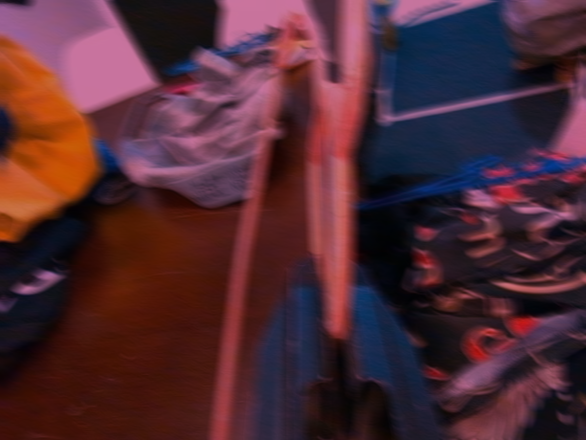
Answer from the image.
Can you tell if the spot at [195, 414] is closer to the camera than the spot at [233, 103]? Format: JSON {"answer": true}
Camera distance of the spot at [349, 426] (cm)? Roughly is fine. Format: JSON {"answer_cm": 7}
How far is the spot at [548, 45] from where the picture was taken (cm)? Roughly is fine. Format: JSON {"answer_cm": 130}
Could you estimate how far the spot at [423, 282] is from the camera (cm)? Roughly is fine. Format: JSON {"answer_cm": 31}
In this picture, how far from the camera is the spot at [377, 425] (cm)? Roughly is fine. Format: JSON {"answer_cm": 7}
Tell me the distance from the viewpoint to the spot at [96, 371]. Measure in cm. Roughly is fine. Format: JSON {"answer_cm": 27}
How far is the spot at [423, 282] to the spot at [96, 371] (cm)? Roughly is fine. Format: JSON {"answer_cm": 26}
